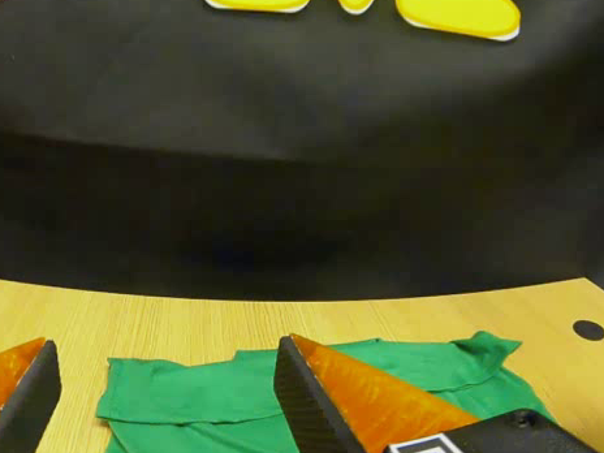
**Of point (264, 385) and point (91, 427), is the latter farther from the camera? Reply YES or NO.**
NO.

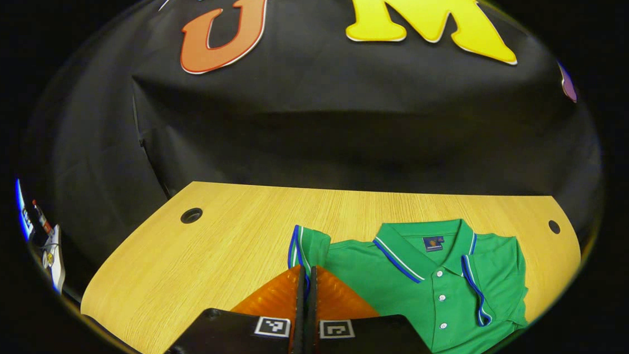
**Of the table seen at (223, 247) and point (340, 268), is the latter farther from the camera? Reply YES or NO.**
NO.

